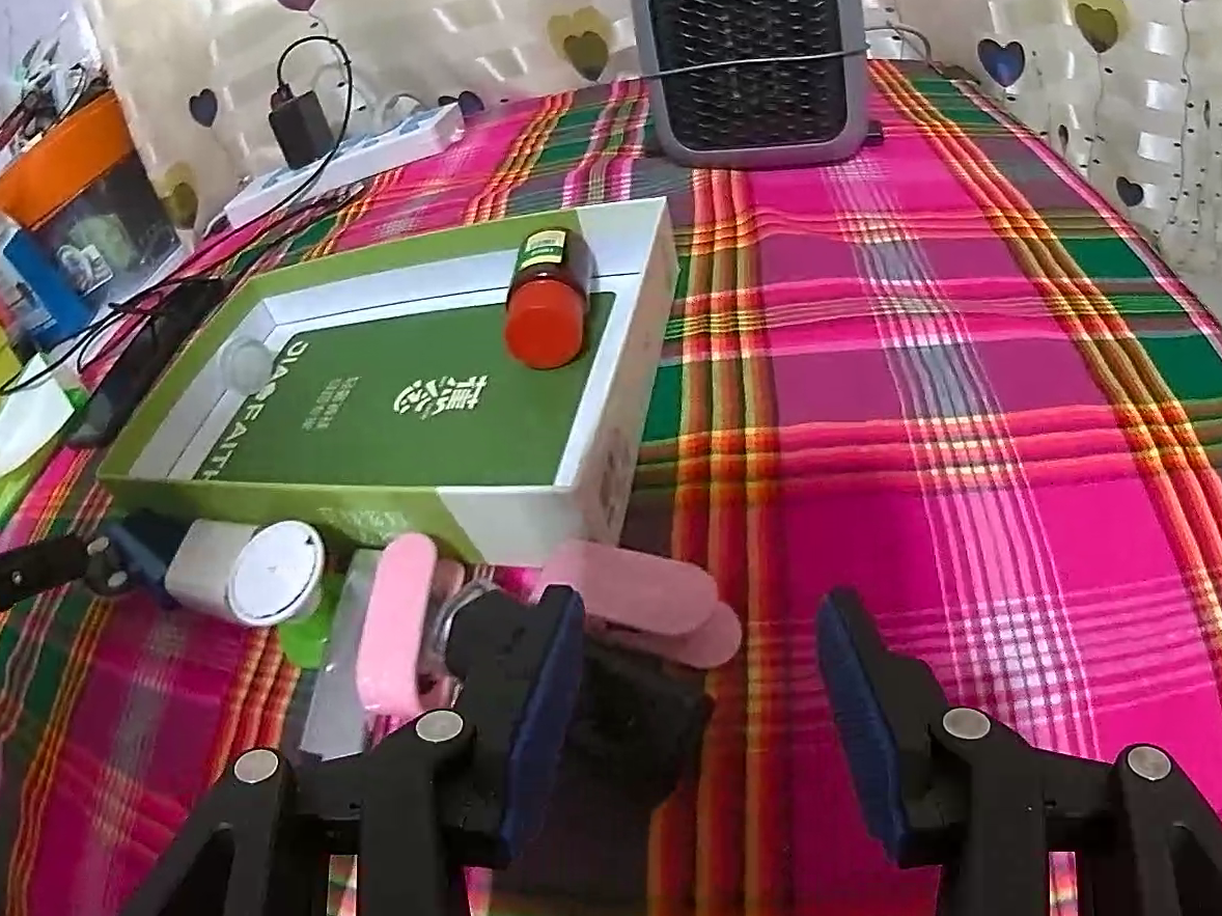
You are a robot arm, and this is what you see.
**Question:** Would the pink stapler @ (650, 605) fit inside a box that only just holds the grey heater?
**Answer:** yes

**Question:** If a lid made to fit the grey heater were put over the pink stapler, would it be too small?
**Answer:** no

